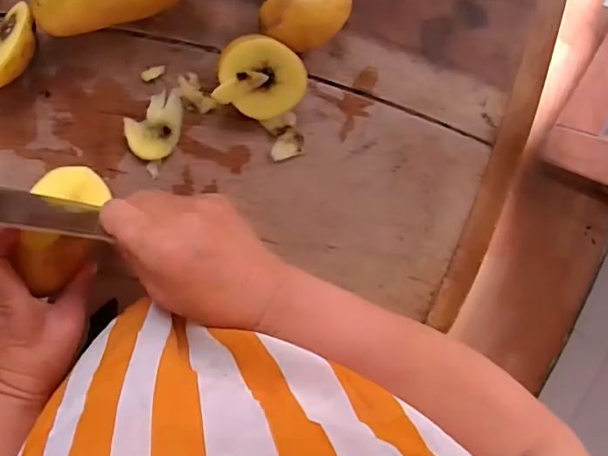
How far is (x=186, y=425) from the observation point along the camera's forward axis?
0.701 ft

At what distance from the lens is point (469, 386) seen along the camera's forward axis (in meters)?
0.288

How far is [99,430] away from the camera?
0.703 ft

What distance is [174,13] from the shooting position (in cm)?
36.5

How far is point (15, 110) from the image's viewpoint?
35.8cm

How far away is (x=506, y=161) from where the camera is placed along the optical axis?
0.460 meters

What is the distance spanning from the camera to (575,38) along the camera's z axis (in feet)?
4.019
